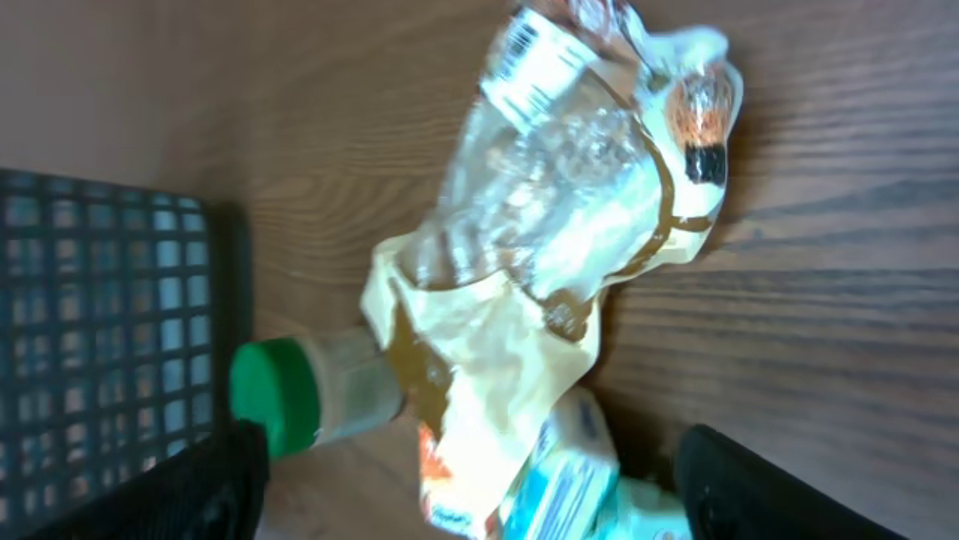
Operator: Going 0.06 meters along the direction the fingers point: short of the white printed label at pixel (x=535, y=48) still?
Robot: yes
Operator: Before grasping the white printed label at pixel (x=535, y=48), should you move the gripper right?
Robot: yes
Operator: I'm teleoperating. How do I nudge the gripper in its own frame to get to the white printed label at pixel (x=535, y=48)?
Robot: 0.024 meters to the right, 0.070 meters up and 0.144 meters forward
